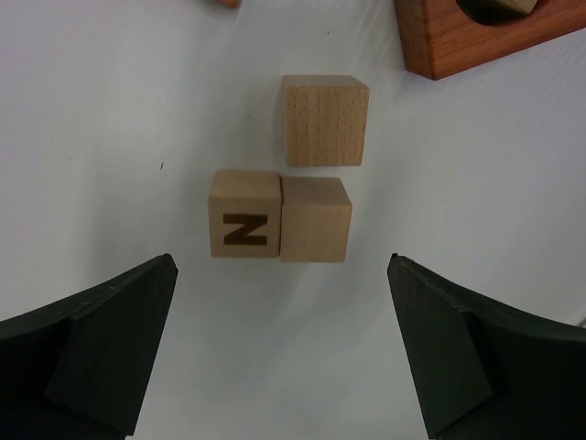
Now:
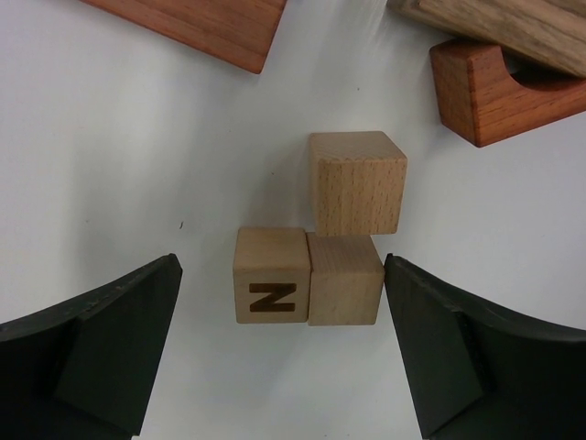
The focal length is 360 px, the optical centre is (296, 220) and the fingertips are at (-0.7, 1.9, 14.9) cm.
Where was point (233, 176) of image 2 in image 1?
[212, 116]
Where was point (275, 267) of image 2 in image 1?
[247, 197]
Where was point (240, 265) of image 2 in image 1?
[214, 194]
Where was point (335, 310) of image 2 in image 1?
[306, 245]
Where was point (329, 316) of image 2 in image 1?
[300, 252]
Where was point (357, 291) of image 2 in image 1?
[326, 224]
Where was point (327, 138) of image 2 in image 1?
[298, 77]
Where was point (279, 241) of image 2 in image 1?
[254, 180]
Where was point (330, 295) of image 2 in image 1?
[301, 229]
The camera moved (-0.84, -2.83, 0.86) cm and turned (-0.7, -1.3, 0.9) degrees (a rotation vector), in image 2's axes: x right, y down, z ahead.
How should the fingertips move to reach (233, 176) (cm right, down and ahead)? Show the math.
In image 1: (212, 116)
Lens distortion: small
With the camera's turn undone = (212, 116) rotated by (0.7, 1.3, -0.9) degrees = (219, 113)
Disparity in y = 113 - 176 = -63 px
Pixels from centre = 113 - 220 = -107 px
Depth = (focal length * move down - pixels from centre * move ahead) / disparity = (360 * (-2.83) - (-107) * 0.86) / (-63) = (-1018.8 - (-92.02)) / (-63) = -926.78 / (-63) = 14.7 cm
Right of the camera = (x - centre x) * depth / focal length = (233 - 296) * 14.7 / 360 = -2.6 cm
Down from the camera = (y - centre y) * depth / focal length = (176 - 220) * 14.7 / 360 = -1.8 cm
From the fingertips = (right, down, depth) - fingertips = (-2.6, -1.8, 14.7) - (-0.7, 1.9, 14.9) = (-1.9, -3.7, -0.2) cm
Between the fingers? no
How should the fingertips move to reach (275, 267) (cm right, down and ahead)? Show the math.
In image 1: (247, 197)
Lens distortion: small
With the camera's turn undone = (247, 197) rotated by (0.7, 1.3, -0.9) degrees = (255, 193)
Disparity in y = 193 - 267 = -74 px
Pixels from centre = 193 - 220 = -27 px
Depth = (focal length * move down - pixels from centre * move ahead) / disparity = (360 * (-2.83) - (-27) * 0.86) / (-74) = (-1018.8 - (-23.22)) / (-74) = -995.58 / (-74) = 13.5 cm
Right of the camera = (x - centre x) * depth / focal length = (275 - 296) * 13.5 / 360 = -0.8 cm
Down from the camera = (y - centre y) * depth / focal length = (267 - 220) * 13.5 / 360 = 1.8 cm
From the fingertips = (right, down, depth) - fingertips = (-0.8, 1.8, 13.5) - (-0.7, 1.9, 14.9) = (-0.1, -0.1, -1.4) cm
Between the fingers? maybe
